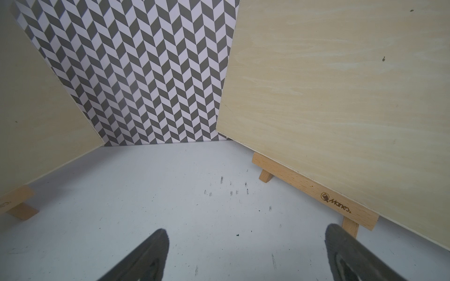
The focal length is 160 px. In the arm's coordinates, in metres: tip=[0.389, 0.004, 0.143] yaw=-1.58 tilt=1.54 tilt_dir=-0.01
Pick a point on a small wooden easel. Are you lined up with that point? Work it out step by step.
Small wooden easel: pixel (265, 175)
Spot straight below the gripper: below the image
Gap right in the image ~ 0.058 m
Gap up in the image ~ 0.188 m
Image right, in the arm's axes = (cos(yaw), sin(yaw)) = (cos(-1.58), sin(-1.58)) = (-0.009, -1.000)
Image up, in the arm's axes = (-sin(yaw), cos(yaw)) = (1.000, -0.009)
Move = gap right * image right + gap up * image up = 0.058 * (-0.009, -1.000) + 0.188 * (1.000, -0.009) = (0.187, -0.060) m
New position = tip + move = (0.389, 0.004) + (0.187, -0.060) = (0.576, -0.056) m
Length of the move = sqrt(0.187**2 + (-0.060)**2) = 0.196 m
Lined up (within 0.02 m)? 0.196 >= 0.02, so no
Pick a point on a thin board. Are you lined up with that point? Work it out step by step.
Thin board: pixel (341, 97)
Spot straight below the gripper: below the image
Gap right in the image ~ 0.140 m
Gap up in the image ~ 0.151 m
Image right, in the arm's axes = (cos(yaw), sin(yaw)) = (cos(-1.58), sin(-1.58)) = (-0.009, -1.000)
Image up, in the arm's axes = (-sin(yaw), cos(yaw)) = (1.000, -0.009)
Move = gap right * image right + gap up * image up = 0.140 * (-0.009, -1.000) + 0.151 * (1.000, -0.009) = (0.150, -0.141) m
New position = tip + move = (0.389, 0.004) + (0.150, -0.141) = (0.539, -0.137) m
Length of the move = sqrt(0.150**2 + (-0.141)**2) = 0.206 m
Lined up (within 0.02 m)? 0.206 >= 0.02, so no
